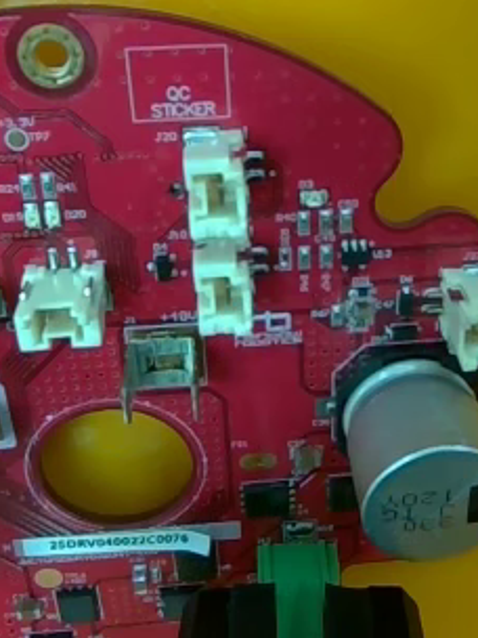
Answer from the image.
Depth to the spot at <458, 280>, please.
9.5 centimetres or so.
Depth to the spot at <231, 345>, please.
9.9 centimetres or so.
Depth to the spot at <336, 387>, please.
10.4 centimetres or so.
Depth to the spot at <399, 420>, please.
9.6 centimetres or so.
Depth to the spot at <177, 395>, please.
10.3 centimetres or so.
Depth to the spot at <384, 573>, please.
12.3 centimetres or so.
